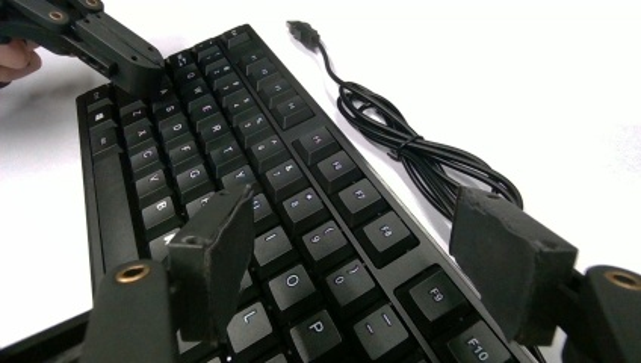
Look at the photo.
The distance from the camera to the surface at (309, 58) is 237 millimeters.
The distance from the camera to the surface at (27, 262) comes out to 161 millimeters.
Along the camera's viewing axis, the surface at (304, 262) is 130 millimeters out.
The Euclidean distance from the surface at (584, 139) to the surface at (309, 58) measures 173 millimeters.
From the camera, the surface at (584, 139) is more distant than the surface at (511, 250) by 97 millimeters.
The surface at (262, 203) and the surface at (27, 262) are 125 millimeters apart.
